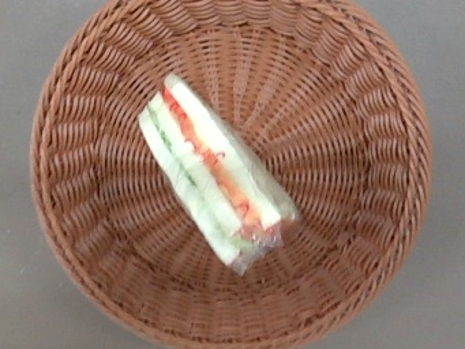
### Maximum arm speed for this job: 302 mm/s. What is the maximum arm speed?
The maximum arm speed is 302 mm/s.

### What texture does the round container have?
It has a woven, wicker-like texture.

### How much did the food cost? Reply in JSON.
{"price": null, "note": "can't tell from the photo"}

### Give me the width of the basket near (362, 98), please. Tell me briefly.
roughly 28.7 cm

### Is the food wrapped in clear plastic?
Yes, it is wrapped in clear plastic.

